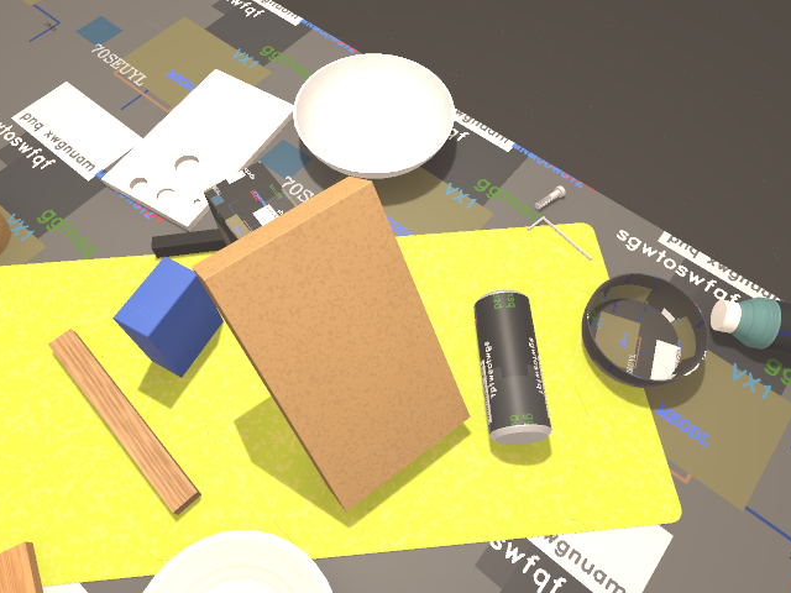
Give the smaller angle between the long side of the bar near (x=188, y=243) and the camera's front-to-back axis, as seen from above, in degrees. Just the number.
77
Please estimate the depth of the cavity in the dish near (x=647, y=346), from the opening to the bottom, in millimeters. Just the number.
37
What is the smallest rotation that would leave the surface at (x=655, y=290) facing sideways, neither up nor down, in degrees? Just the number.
9
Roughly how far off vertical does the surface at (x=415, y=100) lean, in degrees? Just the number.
47
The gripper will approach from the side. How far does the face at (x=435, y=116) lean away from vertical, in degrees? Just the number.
41
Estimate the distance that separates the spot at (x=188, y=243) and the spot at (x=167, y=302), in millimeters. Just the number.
134
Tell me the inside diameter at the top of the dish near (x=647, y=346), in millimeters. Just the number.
107
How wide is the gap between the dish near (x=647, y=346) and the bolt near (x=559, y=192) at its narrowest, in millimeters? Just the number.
119
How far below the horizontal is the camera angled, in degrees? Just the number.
62
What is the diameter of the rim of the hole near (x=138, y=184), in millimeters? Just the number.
20
